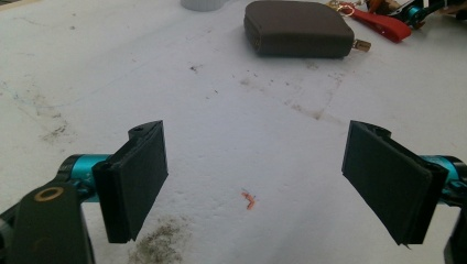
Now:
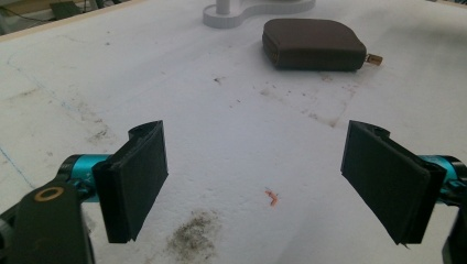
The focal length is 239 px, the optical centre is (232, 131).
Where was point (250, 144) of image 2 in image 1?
[227, 140]
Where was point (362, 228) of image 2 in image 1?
[346, 231]
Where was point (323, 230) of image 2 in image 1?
[304, 235]
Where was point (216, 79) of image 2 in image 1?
[193, 68]
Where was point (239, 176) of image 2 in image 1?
[214, 176]
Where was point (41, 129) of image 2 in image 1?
out of view
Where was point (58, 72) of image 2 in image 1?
[13, 59]
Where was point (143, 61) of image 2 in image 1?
[113, 47]
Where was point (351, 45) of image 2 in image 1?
[339, 30]
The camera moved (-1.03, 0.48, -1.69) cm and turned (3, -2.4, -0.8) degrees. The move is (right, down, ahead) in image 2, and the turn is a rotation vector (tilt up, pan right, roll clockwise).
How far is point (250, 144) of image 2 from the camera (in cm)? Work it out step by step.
Match in image 1: (227, 140)
Lens distortion: small
Corrected for the turn = (227, 140) rotated by (-3, 2.4, 0.8) degrees = (237, 153)
Shift in x = 237 - 250 = -13 px
Pixels from centre = 237 - 232 = 5 px
Depth = (focal length * move right - pixels from centre * move ahead) / shift = (239 * (-1.03) - 5 * (-1.69)) / (-13) = (-246.17 - (-8.45)) / (-13) = -237.72 / (-13) = 18.3 cm
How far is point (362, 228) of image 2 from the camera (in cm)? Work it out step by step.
Match in image 1: (346, 231)
Lens distortion: small
Corrected for the turn = (346, 231) rotated by (-3, 2.4, 0.8) degrees = (360, 250)
Shift in y = 250 - 228 = 22 px
Pixels from centre = 250 - 131 = 119 px
Depth = (focal length * move down - pixels from centre * move ahead) / shift = (239 * 0.48 - 119 * (-1.69)) / 22 = (114.72 - (-201.11)) / 22 = 315.83 / 22 = 14.4 cm
